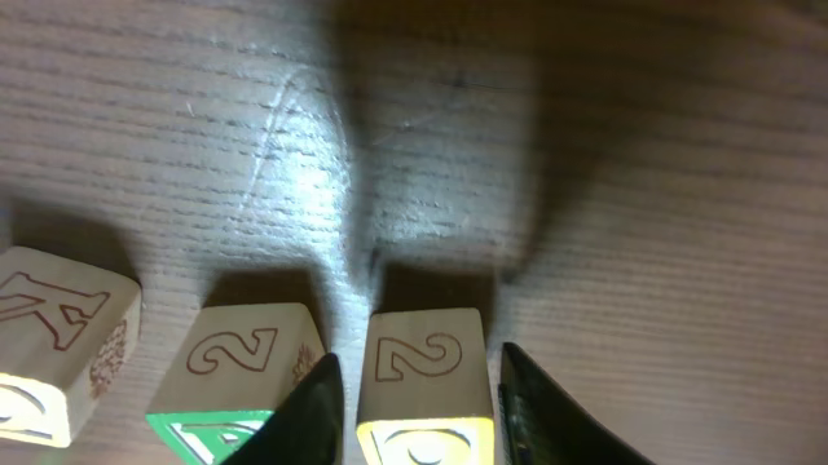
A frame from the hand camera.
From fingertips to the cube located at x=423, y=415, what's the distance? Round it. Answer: 1cm
